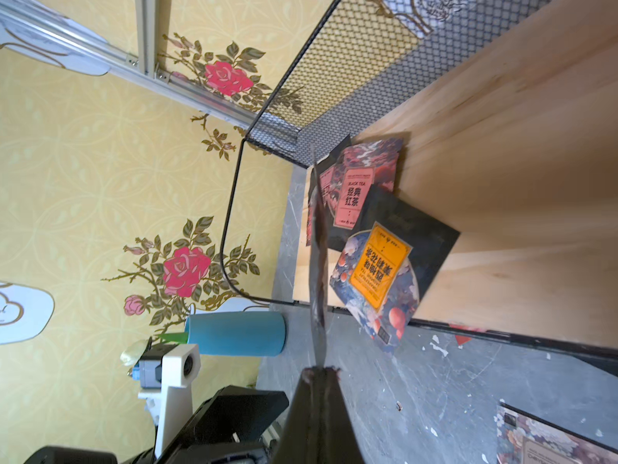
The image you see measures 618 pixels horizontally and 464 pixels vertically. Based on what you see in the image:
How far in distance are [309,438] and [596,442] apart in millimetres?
268

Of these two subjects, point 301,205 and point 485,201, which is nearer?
point 485,201

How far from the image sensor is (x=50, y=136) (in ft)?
1.848

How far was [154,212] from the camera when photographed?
0.666 m

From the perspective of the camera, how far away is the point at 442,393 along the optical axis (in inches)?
11.47

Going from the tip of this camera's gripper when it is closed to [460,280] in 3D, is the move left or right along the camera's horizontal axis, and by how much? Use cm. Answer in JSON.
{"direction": "right", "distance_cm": 7.7}

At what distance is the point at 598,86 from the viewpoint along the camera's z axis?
10.4 cm

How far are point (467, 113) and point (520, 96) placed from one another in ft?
0.083

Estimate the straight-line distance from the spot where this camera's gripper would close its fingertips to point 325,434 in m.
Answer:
0.030

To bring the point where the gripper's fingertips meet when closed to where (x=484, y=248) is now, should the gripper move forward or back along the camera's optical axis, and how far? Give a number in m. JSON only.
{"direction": "forward", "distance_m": 0.033}

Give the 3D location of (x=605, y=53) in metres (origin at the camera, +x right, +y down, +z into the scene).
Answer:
(0.120, -0.067, 0.104)

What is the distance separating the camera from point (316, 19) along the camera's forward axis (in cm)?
45.5

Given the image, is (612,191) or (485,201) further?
(485,201)

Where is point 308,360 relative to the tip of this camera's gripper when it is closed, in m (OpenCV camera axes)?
(-0.002, 0.189, 0.429)

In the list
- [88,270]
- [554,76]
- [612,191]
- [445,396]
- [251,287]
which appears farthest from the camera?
[251,287]

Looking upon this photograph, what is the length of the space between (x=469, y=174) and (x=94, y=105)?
2.560 ft

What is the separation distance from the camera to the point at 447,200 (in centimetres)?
14.9

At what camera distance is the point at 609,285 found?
0.295 ft

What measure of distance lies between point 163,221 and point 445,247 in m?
0.698

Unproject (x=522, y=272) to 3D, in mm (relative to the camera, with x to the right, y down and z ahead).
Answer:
(93, 17, 113)

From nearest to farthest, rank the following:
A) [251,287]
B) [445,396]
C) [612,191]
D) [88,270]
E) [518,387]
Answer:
[612,191] → [518,387] → [445,396] → [88,270] → [251,287]

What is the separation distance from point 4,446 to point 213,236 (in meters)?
0.546

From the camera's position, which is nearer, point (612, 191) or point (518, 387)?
point (612, 191)

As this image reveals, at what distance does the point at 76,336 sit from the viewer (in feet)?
1.897

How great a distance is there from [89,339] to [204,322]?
285mm

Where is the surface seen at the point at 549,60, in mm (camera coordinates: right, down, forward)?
(112, -75, 120)

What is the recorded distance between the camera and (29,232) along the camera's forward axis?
21.33 inches
